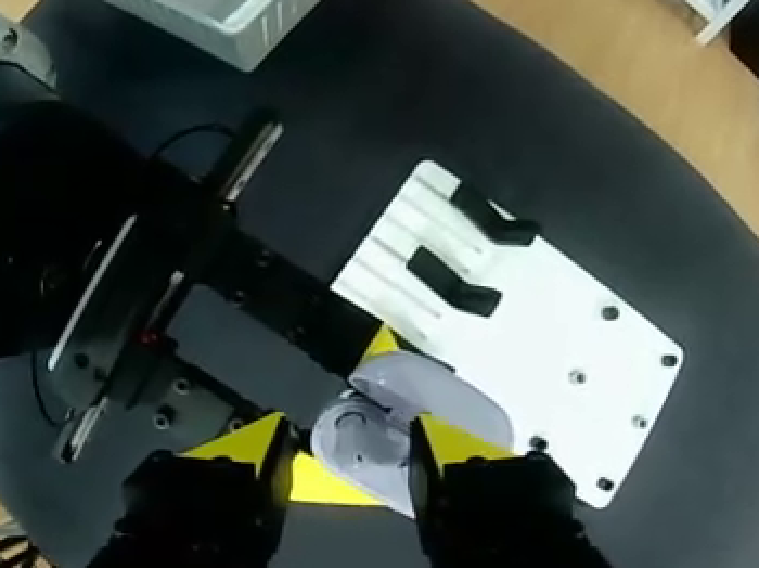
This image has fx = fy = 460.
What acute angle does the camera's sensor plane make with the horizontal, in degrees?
About 10 degrees
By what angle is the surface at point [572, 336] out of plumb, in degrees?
About 90 degrees
